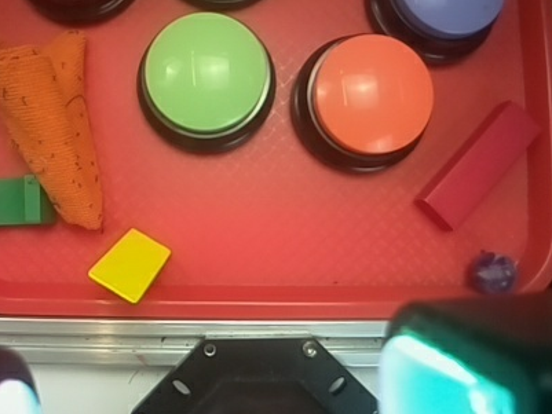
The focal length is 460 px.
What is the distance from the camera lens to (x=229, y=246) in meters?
0.288

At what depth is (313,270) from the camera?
295mm

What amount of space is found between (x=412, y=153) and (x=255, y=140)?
0.103 m

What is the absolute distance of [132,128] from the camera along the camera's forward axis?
11.15 inches

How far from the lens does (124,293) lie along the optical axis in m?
0.224

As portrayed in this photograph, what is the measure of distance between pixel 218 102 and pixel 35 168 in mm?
109

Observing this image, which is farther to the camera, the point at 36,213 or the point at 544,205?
the point at 544,205

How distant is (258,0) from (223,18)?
0.051m

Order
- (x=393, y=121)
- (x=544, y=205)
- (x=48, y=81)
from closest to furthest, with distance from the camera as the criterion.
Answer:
1. (x=48, y=81)
2. (x=393, y=121)
3. (x=544, y=205)

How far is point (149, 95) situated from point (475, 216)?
222 mm

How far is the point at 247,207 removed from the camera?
291mm

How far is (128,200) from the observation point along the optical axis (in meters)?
0.281

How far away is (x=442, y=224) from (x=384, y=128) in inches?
3.09

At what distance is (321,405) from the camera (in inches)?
10.25

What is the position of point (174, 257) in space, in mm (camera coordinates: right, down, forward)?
(-64, 32, 284)

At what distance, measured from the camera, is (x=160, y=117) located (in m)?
0.262

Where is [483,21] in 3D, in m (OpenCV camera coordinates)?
(0.127, -0.113, 0.286)

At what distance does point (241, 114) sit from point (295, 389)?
15.9 centimetres

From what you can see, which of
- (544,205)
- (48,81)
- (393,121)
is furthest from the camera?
(544,205)

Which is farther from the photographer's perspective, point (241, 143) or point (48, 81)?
point (241, 143)

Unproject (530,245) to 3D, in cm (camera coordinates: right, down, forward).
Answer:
(16.9, 2.5, 31.4)

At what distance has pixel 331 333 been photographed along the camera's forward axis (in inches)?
11.35
